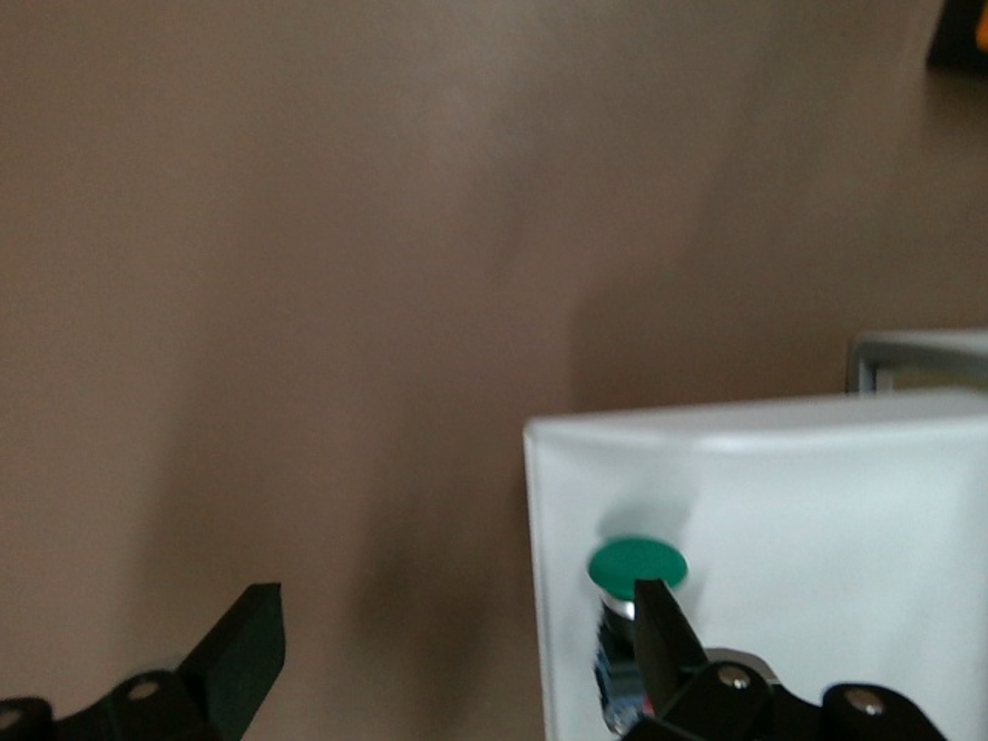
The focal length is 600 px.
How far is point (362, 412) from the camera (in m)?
0.33
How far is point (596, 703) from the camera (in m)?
0.24
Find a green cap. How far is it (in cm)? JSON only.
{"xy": [622, 562], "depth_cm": 22.0}
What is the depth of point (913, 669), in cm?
25.0
